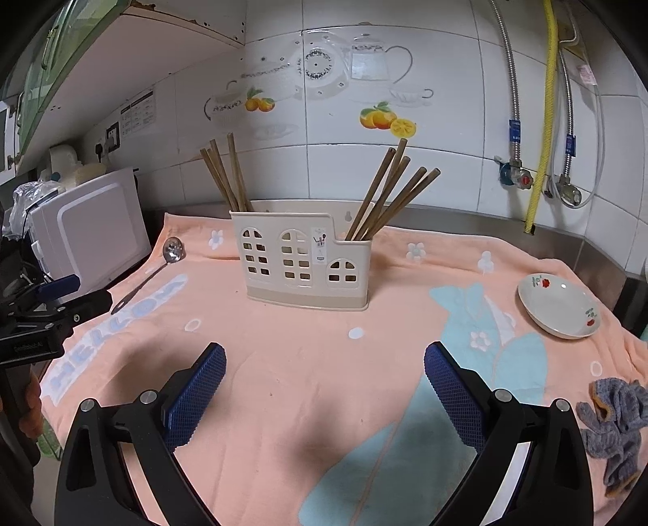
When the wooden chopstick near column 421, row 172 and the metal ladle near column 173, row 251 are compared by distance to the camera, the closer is the wooden chopstick.
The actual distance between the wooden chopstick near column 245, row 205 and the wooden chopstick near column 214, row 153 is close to 9 centimeters.
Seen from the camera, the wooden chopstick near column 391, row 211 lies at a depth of 26 centimeters.
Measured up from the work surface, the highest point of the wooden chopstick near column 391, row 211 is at 20 centimeters.
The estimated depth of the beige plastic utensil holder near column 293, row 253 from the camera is 32 centimeters.
